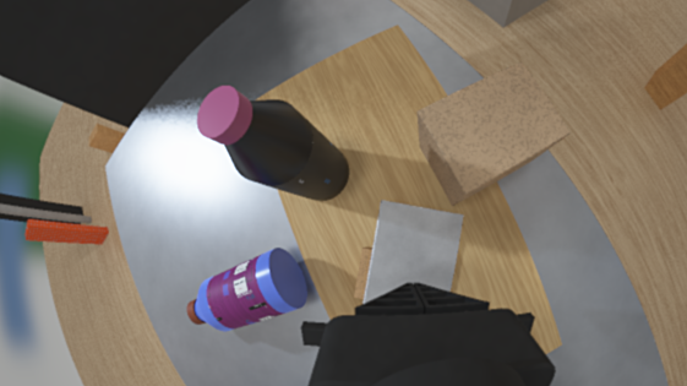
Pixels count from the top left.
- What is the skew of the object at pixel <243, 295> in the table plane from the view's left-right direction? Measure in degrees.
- 23°
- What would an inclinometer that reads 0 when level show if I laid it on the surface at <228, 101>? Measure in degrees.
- 0°
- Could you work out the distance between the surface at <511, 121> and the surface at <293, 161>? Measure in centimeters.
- 14.7 centimeters
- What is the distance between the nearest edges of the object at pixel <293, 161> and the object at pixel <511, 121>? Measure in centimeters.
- 7.2 centimeters
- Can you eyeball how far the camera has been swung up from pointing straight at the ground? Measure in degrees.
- 18°
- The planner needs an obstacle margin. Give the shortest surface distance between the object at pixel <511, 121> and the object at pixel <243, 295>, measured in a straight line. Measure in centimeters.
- 16.2 centimeters
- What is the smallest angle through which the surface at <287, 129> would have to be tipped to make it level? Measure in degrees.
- 63°
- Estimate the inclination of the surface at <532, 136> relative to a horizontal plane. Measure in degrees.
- 0°
